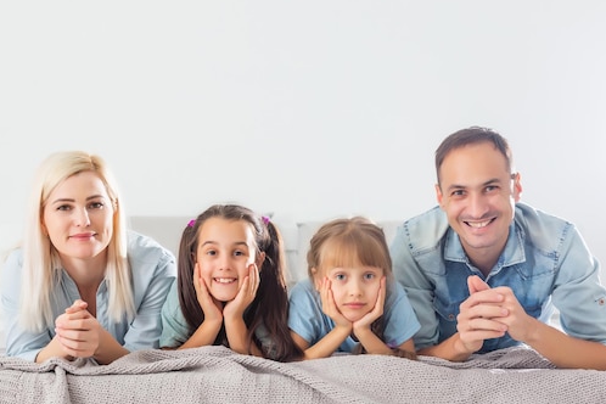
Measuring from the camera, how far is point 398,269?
1.85 meters

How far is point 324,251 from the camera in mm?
1713

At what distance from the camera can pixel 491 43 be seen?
10.4 ft

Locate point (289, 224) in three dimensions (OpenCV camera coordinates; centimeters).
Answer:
(-5, 8, 298)

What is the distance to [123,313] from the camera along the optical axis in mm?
1774

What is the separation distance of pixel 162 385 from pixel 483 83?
2.17 meters

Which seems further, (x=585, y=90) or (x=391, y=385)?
(x=585, y=90)

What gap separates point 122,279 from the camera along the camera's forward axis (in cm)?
176

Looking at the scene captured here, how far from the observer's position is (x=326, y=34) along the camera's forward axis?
308 cm

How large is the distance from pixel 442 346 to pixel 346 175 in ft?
4.76

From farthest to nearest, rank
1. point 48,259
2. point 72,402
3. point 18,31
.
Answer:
point 18,31
point 48,259
point 72,402

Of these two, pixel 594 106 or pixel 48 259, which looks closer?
pixel 48 259

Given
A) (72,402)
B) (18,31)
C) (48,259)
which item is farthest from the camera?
(18,31)

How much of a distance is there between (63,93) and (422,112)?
1.38 m

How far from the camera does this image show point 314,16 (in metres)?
3.08

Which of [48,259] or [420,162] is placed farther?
[420,162]

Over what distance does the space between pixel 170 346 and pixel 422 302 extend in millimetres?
579

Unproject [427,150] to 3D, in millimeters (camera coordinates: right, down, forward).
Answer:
(484, -201, 3123)

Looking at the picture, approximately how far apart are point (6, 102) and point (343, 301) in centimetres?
191

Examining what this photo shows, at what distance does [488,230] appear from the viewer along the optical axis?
1.67 m

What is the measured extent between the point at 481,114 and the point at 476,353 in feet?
4.98

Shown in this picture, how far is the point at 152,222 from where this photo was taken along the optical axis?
262 cm

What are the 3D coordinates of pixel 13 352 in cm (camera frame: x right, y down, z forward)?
(-63, 33, 172)
